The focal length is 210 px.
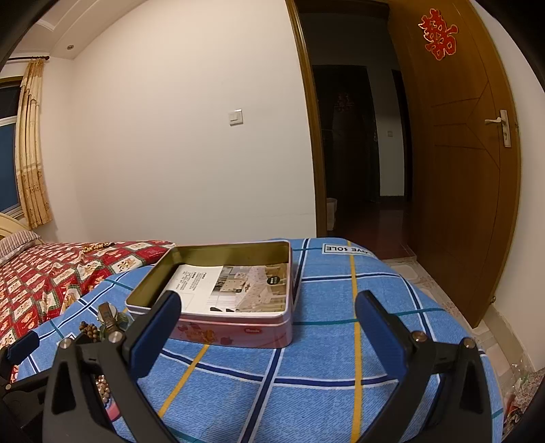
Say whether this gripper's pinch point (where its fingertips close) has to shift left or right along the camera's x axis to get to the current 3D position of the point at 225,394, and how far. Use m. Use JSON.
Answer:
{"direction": "left", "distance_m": 0.036}

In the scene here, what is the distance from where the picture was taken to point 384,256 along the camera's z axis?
143.1 cm

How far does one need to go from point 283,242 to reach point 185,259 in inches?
6.67

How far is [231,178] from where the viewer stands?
1.27 m

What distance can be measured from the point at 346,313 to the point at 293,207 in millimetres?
1115

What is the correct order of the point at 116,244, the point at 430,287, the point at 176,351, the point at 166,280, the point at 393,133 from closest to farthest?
1. the point at 176,351
2. the point at 166,280
3. the point at 116,244
4. the point at 430,287
5. the point at 393,133

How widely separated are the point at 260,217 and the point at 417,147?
1.23 m

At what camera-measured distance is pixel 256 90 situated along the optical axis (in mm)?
1043

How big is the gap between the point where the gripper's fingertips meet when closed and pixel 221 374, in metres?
0.11

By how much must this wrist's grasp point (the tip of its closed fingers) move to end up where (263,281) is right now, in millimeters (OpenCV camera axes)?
(-4, 32, 159)

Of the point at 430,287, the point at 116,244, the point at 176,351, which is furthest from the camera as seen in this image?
the point at 430,287

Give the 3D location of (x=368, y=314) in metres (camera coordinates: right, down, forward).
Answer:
(0.048, 0.038, 0.084)

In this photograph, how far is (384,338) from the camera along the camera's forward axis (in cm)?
6.9

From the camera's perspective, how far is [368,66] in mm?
1922

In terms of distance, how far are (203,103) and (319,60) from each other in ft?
6.73

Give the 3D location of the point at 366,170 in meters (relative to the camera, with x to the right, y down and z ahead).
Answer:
(1.362, -0.842, 2.506)

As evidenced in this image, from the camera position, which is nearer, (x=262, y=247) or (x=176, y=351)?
(x=176, y=351)

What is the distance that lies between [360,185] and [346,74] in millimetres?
1587

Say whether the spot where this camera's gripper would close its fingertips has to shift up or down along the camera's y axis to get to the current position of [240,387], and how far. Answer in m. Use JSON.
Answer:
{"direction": "down", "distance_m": 0.097}

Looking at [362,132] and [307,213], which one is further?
[362,132]

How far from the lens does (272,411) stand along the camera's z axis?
0.12 meters

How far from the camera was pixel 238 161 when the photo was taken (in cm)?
122.3

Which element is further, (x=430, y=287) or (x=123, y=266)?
(x=430, y=287)

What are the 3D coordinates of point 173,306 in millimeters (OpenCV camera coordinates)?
(-45, 35, 89)

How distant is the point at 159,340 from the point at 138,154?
1.63 metres

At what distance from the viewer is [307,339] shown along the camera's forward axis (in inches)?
7.39

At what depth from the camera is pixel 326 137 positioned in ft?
7.90
